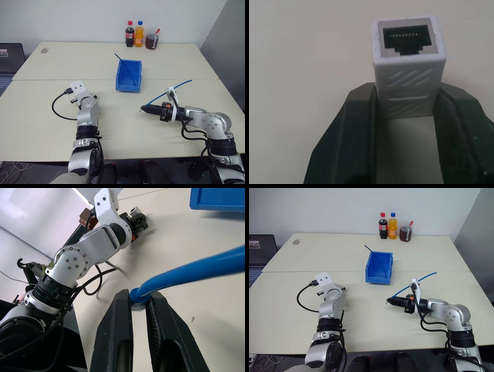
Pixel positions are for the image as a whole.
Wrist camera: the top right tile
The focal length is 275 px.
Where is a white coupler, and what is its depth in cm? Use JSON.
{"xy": [408, 65], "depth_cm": 7.6}
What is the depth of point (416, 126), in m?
0.101
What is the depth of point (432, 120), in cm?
10.2
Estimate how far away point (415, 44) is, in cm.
7.7
